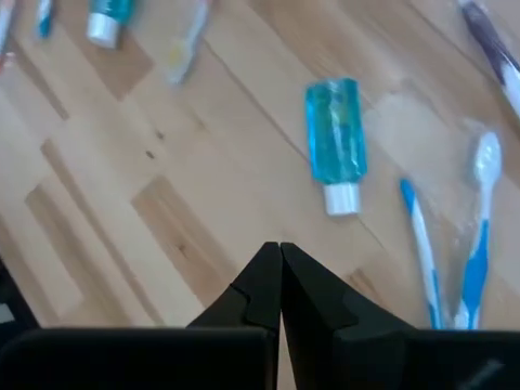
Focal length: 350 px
how much to nudge the hand left or right for the white cap at pixel (343, 198)
=> right: 5.4 centimeters
how much to nudge the hand left or right for the toothbrush at pixel (488, 158)
=> right: 13.7 centimeters
In the approach direction, what's the distance between the fingertips and the white cap at pixel (343, 198)?
=> 12.2 centimeters
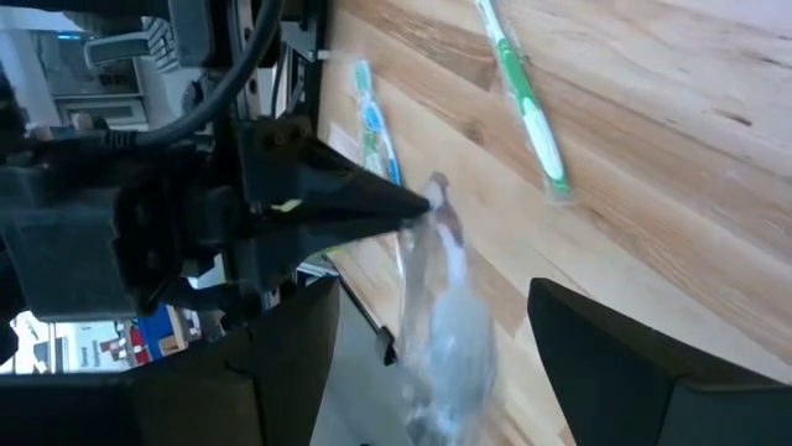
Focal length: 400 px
how much to nudge the hand left or right for the toothbrush at pixel (535, 119)
=> right: 8.8 centimeters
In the approach direction, what's the distance between the fingertips and the toothbrush at pixel (535, 119)?
=> 19.7 centimeters
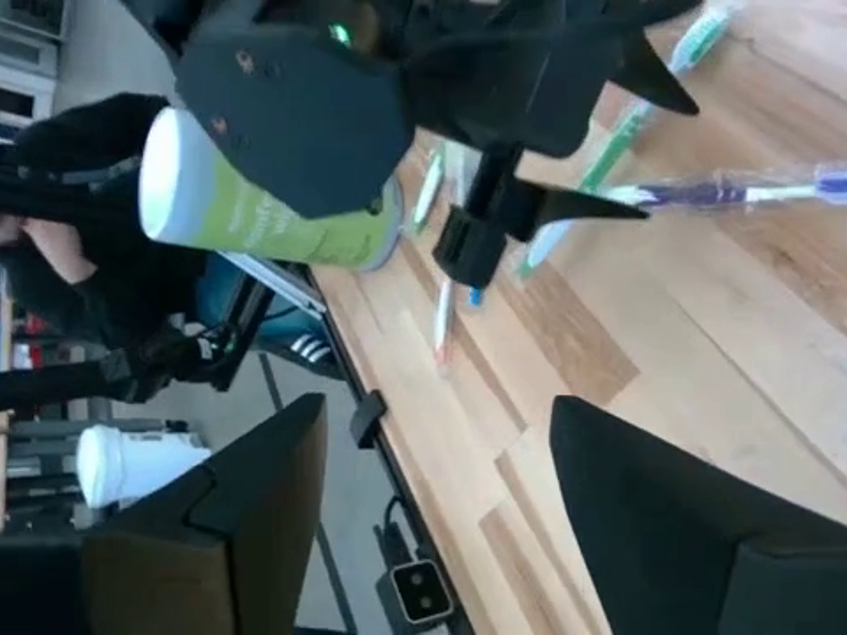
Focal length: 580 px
how much to nudge the hand left or right for the toothbrush at pixel (704, 34)
=> right: 17.1 centimeters
In the approach direction, what's the distance between the fingertips and the toothbrush at pixel (704, 34)?
=> 26.4 centimeters
